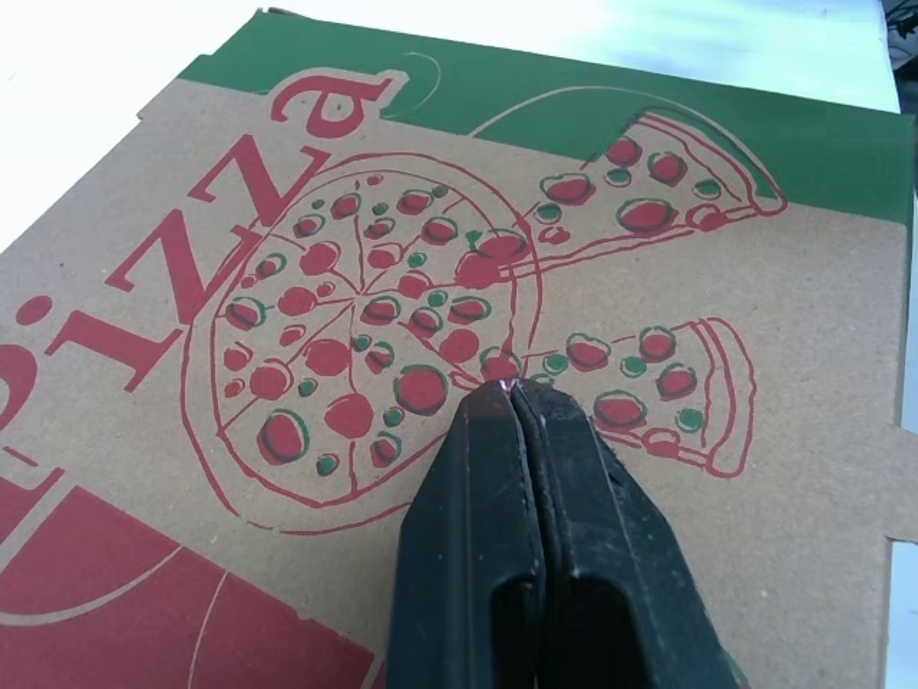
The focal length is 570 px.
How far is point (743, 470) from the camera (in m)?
0.092
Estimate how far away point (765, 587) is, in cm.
8.1
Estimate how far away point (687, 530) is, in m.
0.088
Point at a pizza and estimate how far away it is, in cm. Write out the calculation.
Location: (664, 391)
Endpoints: (558, 346), (752, 408)
Size in pixels = √((752 - 558)² + (408 - 346)²) = 204 px
Physical size ≈ 3.6 cm
Depth = focal length × physical size / size in pixels = 570 × 3.6 / 204 = 10.1 cm
